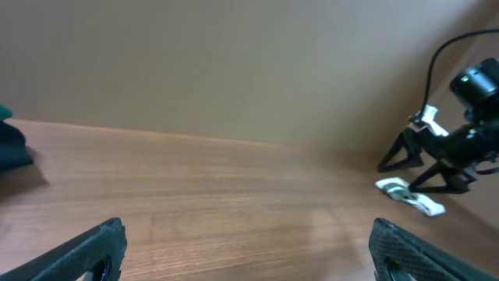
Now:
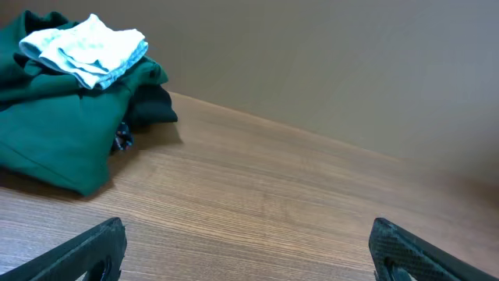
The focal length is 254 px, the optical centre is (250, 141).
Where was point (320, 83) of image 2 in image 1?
[198, 90]
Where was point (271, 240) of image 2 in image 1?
[161, 264]
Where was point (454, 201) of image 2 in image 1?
[325, 173]
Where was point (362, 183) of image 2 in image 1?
[250, 178]
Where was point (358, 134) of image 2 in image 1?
[244, 130]
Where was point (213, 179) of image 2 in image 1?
[91, 217]
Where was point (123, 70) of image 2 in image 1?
out of view
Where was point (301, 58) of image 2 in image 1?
[174, 68]
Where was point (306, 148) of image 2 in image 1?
[195, 155]
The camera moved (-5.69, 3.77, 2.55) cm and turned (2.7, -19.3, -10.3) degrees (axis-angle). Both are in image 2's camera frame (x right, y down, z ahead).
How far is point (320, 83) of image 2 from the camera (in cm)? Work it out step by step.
Same point in image 1: (198, 90)
Lens distortion: small
Corrected for the turn = (198, 90) rotated by (-2.7, 19.3, 10.3) degrees = (293, 102)
Parallax in x = 293 - 320 = -27 px
Pixels from centre = 293 - 250 = 43 px
Depth = (focal length × move right - pixels from centre × move ahead) / parallax = (254 × (-5.69) - 43 × 2.55) / (-27) = (-1445.26 - 109.65) / (-27) = -1554.91 / (-27) = 57.6 cm
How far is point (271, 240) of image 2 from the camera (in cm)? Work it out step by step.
Same point in image 1: (161, 264)
Lens distortion: small
Corrected for the turn = (161, 264) rotated by (-2.7, 19.3, 10.3) degrees = (228, 260)
Parallax in x = 228 - 271 = -43 px
Pixels from centre = 228 - 250 = -22 px
Depth = (focal length × move right - pixels from centre × move ahead) / parallax = (254 × (-5.69) - (-22) × 2.55) / (-43) = (-1445.26 - (-56.1)) / (-43) = -1389.16 / (-43) = 32.3 cm
